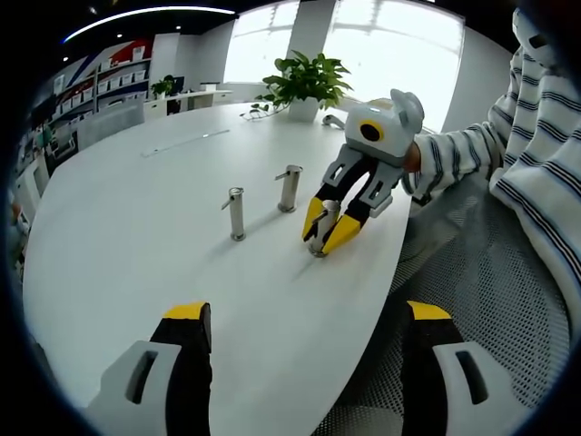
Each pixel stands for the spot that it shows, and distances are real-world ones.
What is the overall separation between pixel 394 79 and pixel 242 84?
8.609ft

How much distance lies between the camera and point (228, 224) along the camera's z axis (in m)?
0.232

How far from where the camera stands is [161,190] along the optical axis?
10.14 inches

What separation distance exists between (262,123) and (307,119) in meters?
0.248

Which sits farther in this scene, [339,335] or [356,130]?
[356,130]

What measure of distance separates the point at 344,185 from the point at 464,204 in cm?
20.7

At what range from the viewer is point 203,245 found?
0.650 feet

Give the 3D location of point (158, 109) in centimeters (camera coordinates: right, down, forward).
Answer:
(-197.0, -152.4, 169.8)

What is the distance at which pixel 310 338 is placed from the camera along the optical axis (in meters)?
0.146

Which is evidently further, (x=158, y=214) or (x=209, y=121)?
(x=209, y=121)

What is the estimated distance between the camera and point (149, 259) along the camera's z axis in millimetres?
163

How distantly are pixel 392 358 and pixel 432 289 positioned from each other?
0.098m

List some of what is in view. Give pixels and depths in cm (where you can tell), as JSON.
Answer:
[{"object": "potted plant", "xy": [303, 76], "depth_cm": 65.5}, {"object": "mesh chair seat", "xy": [472, 264]}]

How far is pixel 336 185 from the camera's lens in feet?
0.700

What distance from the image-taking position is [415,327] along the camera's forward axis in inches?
2.87

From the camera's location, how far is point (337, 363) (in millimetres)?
129

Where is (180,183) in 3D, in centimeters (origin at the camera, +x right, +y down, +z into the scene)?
(-21.6, -6.8, 28.1)

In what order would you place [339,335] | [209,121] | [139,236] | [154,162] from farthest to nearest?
[209,121] → [154,162] → [139,236] → [339,335]
